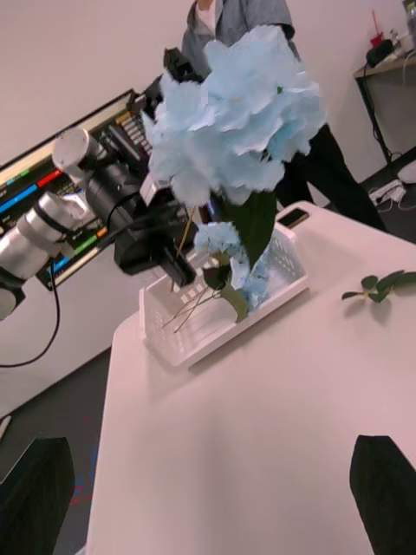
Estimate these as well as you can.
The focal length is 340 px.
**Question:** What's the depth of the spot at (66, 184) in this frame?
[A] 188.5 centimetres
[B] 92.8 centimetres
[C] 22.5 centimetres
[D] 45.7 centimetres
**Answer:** [A]

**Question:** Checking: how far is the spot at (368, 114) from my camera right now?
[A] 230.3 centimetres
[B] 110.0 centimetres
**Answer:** [A]

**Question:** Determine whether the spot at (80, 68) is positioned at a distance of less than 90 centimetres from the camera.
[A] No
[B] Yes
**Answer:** [A]

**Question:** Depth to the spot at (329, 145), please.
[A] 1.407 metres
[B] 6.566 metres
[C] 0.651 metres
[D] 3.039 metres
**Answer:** [A]

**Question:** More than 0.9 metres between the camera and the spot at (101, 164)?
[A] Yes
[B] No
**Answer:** [B]

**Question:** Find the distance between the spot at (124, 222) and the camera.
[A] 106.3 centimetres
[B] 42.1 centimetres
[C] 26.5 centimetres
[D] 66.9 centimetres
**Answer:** [B]

